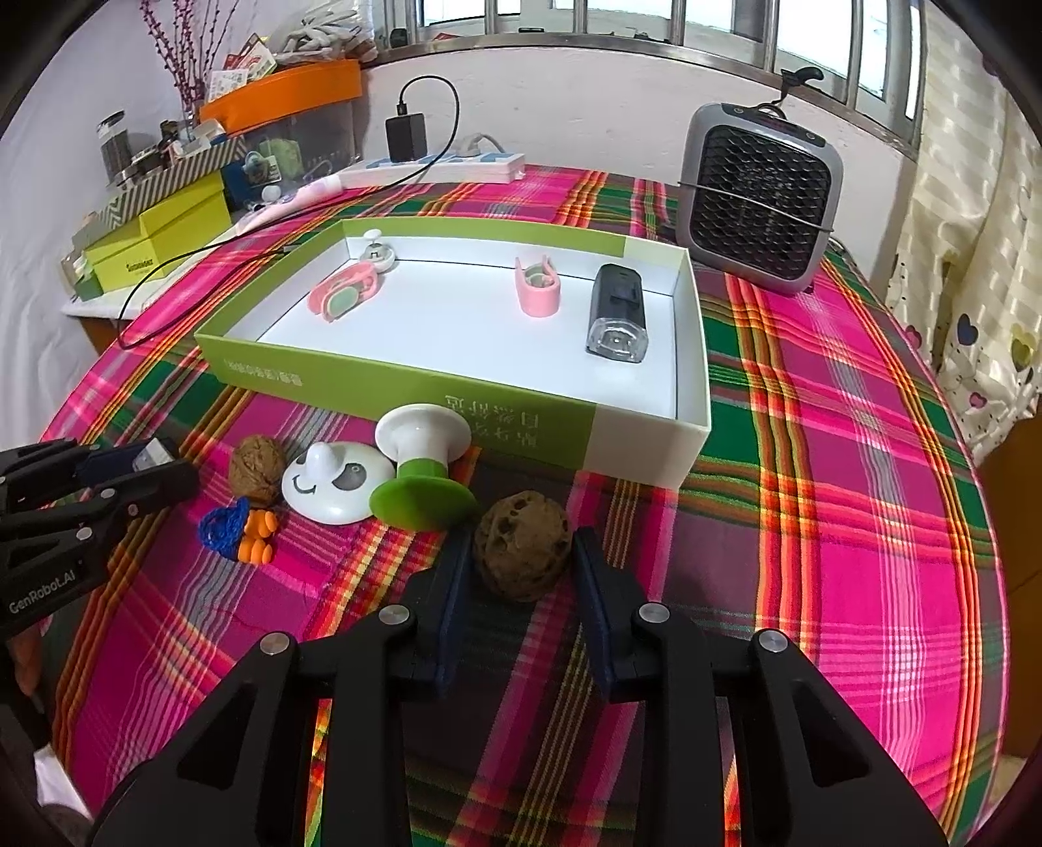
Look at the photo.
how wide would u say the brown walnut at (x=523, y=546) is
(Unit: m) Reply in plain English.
Maybe 0.027 meters.
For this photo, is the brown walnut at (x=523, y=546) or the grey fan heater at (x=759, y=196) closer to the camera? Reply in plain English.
The brown walnut is in front.
